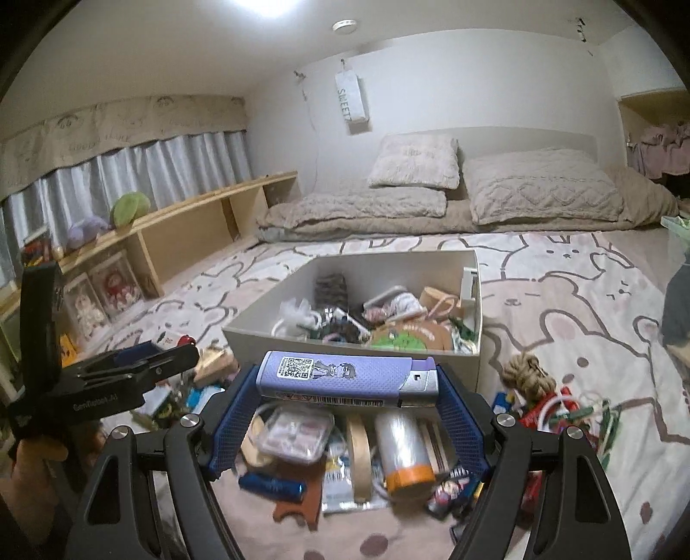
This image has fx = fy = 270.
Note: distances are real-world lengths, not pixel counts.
the point at (281, 182)–the point at (274, 293) distance: 51.6in.
the point at (344, 378)–the point at (504, 332) distance: 14.2in.
the point at (477, 355)–the point at (420, 231) distance: 30.8in.
nearer to lens (the point at (276, 341) / the point at (477, 355)): The point at (477, 355).
range to the point at (274, 293): 16.4in.
